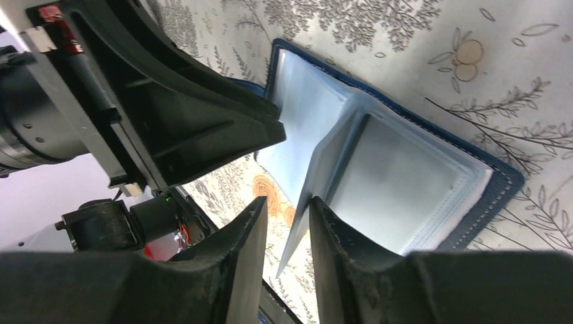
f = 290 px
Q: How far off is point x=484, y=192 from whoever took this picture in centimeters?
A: roughly 12.8 centimetres
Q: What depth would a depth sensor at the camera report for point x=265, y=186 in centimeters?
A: roughly 26.6 centimetres
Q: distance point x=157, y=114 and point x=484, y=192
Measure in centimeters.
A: roughly 16.3 centimetres
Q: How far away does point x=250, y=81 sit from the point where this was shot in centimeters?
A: roughly 23.5 centimetres
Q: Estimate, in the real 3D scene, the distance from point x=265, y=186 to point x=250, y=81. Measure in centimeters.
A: roughly 9.3 centimetres
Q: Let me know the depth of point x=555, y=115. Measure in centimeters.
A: roughly 10.5 centimetres
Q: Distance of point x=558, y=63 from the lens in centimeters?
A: roughly 10.0 centimetres
